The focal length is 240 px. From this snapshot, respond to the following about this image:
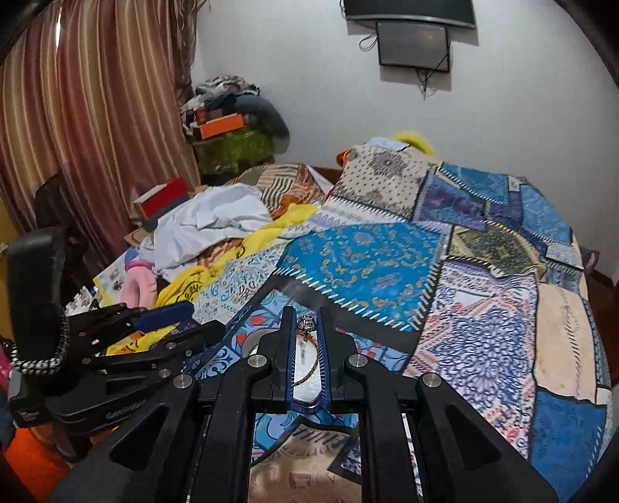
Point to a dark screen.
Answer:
(414, 43)

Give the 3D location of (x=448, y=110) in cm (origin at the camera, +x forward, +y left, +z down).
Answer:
(96.5, -82.3, -82.0)

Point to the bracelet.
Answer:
(310, 366)

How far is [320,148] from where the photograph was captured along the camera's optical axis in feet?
5.160

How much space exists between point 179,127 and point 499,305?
1.956 meters

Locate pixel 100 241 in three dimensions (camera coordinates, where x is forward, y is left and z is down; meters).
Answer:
(1.205, 1.384, -0.103)

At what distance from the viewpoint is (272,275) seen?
1.163ft

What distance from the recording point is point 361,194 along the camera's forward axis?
1.946ft

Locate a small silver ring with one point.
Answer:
(306, 322)

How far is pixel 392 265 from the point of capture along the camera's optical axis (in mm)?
324

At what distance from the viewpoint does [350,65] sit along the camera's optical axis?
107.8 cm

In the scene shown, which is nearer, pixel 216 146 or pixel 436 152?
pixel 436 152

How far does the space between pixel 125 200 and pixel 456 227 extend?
5.987ft

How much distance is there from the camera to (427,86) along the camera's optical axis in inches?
37.01

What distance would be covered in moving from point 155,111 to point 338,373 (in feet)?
6.369

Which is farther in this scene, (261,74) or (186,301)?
(261,74)

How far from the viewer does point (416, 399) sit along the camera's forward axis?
0.060 meters

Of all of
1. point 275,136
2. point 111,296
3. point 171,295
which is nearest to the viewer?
point 171,295

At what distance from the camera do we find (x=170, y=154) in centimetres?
146.6

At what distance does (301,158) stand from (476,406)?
1.800 metres
